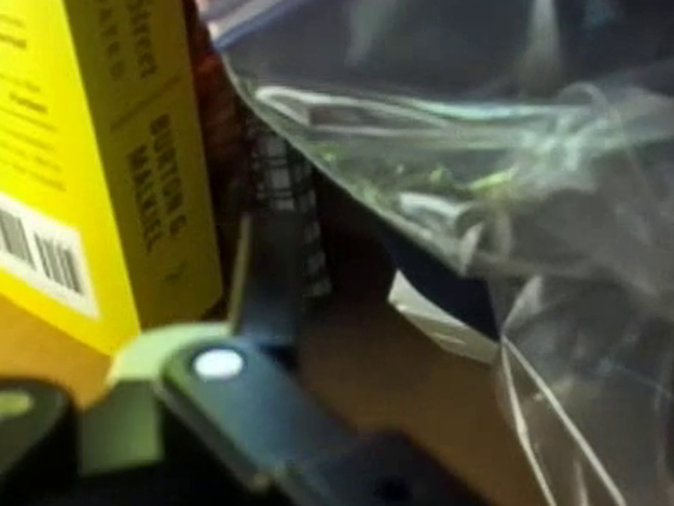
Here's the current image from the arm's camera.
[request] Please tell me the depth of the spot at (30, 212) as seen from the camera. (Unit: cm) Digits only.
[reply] 28.9
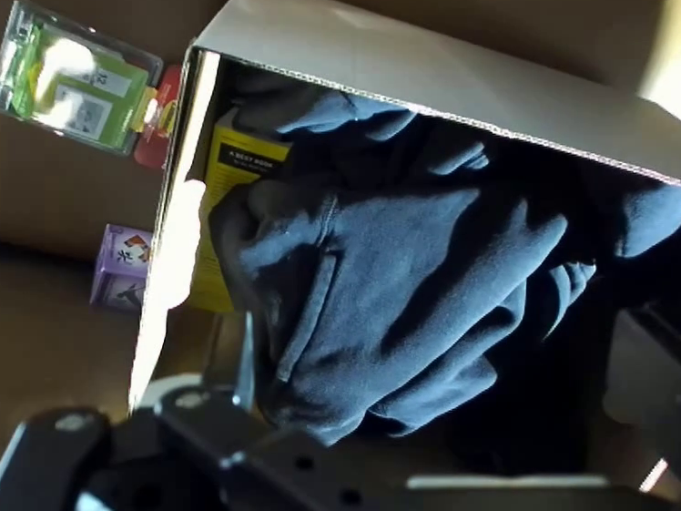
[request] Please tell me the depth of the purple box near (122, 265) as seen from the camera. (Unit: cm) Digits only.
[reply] 65.0
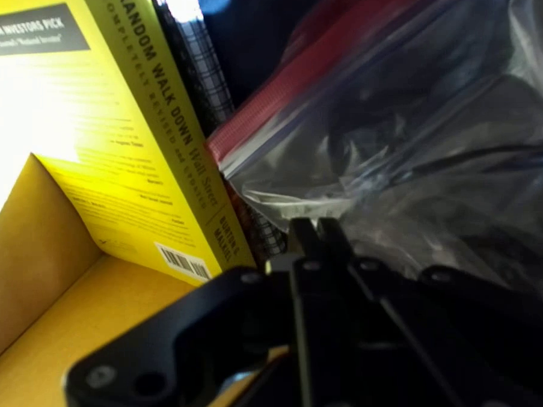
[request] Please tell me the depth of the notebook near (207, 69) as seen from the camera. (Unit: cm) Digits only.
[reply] 22.2
